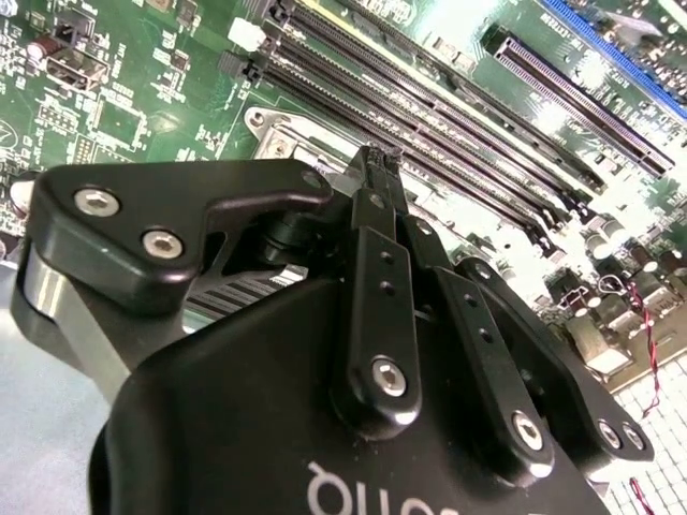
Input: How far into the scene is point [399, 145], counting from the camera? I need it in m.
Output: 0.165
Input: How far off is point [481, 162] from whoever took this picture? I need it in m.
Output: 0.172
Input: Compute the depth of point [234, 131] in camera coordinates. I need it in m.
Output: 0.165
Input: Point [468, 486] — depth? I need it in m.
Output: 0.066
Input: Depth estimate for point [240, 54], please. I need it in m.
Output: 0.146
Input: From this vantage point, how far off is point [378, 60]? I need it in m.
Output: 0.146
